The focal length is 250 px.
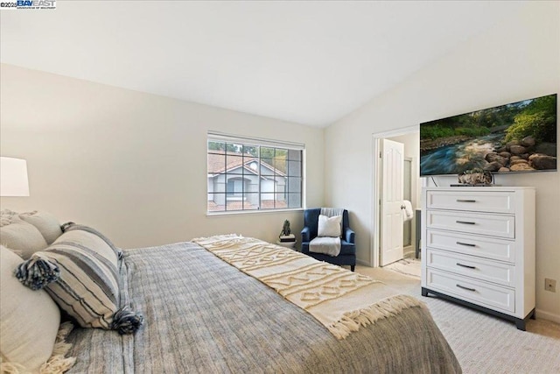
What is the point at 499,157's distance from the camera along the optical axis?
8.41ft

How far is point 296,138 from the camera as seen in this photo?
4.38m

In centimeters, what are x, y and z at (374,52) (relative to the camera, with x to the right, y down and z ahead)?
(108, -154, 289)

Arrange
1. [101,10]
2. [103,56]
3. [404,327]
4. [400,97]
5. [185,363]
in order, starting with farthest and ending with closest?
[400,97]
[103,56]
[101,10]
[404,327]
[185,363]

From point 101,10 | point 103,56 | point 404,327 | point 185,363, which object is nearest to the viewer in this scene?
point 185,363

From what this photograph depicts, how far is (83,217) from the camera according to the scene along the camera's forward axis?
2721 mm

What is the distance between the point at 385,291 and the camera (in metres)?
1.27

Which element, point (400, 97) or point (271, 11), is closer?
point (271, 11)

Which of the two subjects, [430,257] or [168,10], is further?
[430,257]

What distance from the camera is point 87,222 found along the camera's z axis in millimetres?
2740

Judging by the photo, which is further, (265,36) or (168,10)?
(265,36)

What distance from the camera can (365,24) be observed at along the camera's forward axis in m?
2.50

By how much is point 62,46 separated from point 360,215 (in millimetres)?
4116

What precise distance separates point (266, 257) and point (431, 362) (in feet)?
3.56

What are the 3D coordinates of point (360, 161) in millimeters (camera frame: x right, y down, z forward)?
(1304, -409, 4047)

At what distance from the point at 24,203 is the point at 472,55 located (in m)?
4.96

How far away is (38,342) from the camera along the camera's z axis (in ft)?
2.43

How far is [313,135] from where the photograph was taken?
4617 millimetres

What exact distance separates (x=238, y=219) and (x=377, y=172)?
2251mm

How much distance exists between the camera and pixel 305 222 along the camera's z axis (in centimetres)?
426

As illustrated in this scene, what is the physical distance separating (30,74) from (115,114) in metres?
0.76

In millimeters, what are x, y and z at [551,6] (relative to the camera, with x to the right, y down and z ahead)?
(2491, -1652, 2303)

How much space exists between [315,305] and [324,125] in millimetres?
3913
